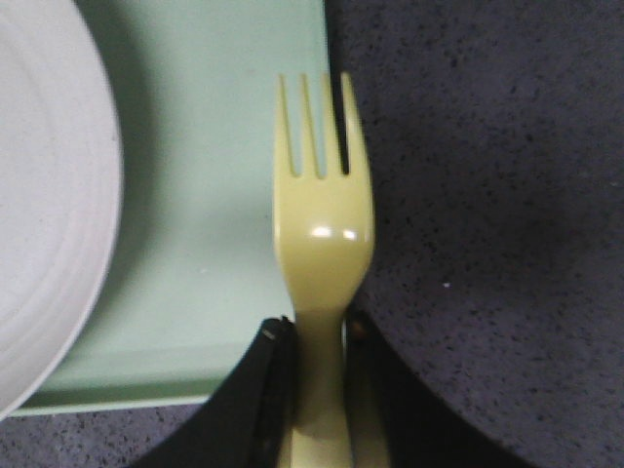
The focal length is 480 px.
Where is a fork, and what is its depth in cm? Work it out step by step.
Position in the image: (324, 224)
Endpoints: (283, 273), (367, 269)
Size in pixels = √((367 − 283)² + (273 − 269)²) = 84 px
True size ≈ 2.1 cm
Depth = focal length × true size ÷ size in pixels = 480 × 2.1 ÷ 84 = 12.0 cm
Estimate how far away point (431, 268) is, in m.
0.203
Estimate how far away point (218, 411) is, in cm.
7.5
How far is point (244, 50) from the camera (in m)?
0.197
